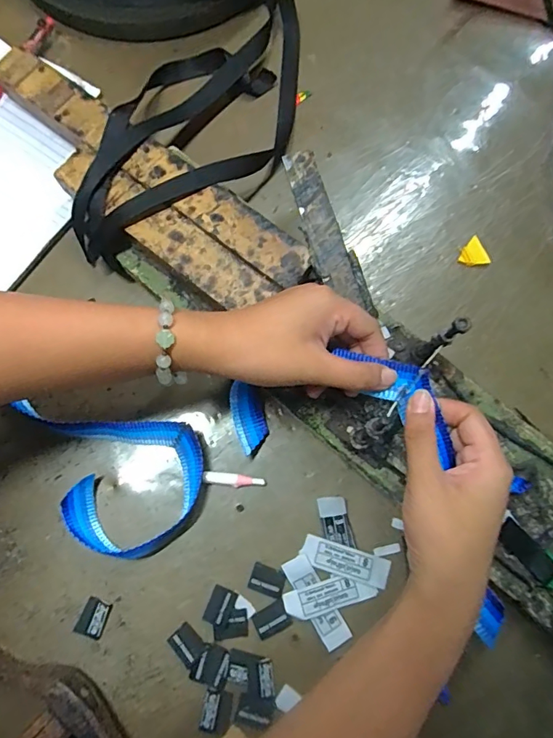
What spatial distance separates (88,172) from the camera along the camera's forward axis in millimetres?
360

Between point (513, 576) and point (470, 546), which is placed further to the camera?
point (513, 576)

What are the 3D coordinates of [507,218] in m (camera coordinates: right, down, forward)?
(0.202, -0.131, 0.402)

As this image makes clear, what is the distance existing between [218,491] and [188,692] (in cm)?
13.3

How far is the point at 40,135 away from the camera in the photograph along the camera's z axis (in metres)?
0.413

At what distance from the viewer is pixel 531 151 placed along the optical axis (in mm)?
420

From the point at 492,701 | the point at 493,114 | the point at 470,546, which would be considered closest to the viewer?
the point at 470,546

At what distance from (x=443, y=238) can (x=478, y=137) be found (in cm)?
11.0

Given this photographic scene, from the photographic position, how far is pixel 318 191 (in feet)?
1.148

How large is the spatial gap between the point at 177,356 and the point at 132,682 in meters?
0.233

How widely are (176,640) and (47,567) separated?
4.24 inches

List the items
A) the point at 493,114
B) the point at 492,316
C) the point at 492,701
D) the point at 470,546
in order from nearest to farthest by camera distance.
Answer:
1. the point at 470,546
2. the point at 492,701
3. the point at 492,316
4. the point at 493,114

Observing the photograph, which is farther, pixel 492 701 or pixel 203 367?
pixel 492 701

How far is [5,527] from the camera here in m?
0.339

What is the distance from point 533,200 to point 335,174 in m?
0.177

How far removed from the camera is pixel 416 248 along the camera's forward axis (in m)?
0.398

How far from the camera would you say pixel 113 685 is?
31.6 cm

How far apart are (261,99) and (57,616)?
462 millimetres

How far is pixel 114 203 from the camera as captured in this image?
0.357 m

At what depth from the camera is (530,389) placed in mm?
368

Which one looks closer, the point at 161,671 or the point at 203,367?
the point at 203,367

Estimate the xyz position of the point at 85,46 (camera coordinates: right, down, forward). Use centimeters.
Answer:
(-19.2, -32.3, 46.1)

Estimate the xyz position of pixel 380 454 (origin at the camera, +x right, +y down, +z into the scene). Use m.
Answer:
(0.075, 0.061, 0.330)
